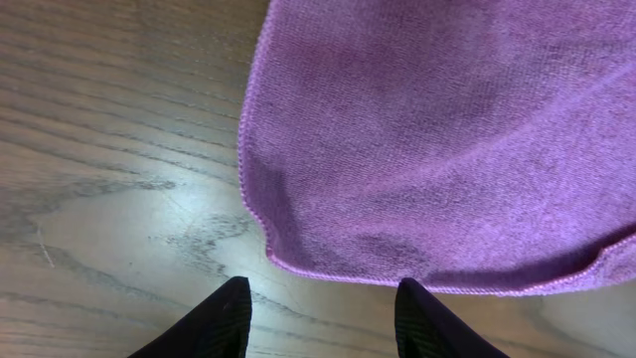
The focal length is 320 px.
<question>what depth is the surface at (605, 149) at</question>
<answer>179 mm.</answer>
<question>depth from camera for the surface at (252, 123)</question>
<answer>153 mm.</answer>
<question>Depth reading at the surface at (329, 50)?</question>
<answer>150 mm.</answer>
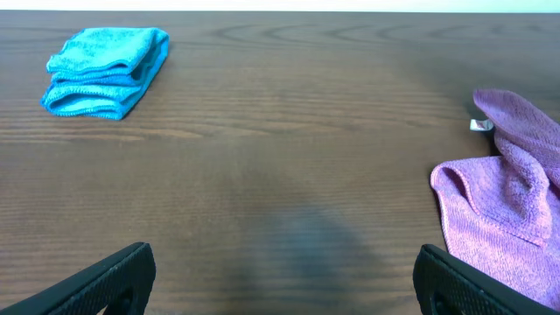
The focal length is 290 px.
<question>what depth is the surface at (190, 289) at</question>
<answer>207 mm.</answer>
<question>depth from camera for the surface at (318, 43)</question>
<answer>469 mm.</answer>
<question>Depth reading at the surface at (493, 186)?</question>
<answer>277 mm.</answer>
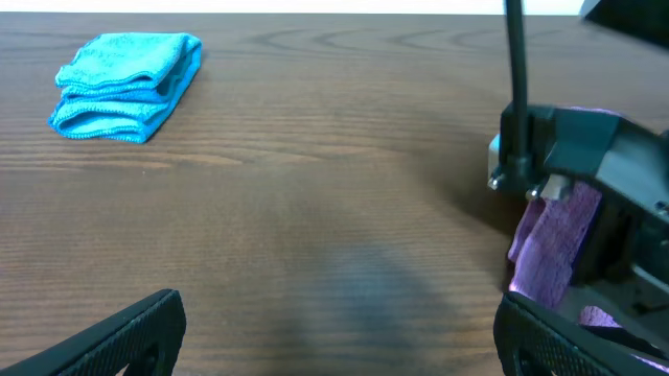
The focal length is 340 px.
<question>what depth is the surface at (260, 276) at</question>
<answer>238 mm.</answer>
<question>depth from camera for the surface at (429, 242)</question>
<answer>264 mm.</answer>
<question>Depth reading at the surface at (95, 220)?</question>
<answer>262 mm.</answer>
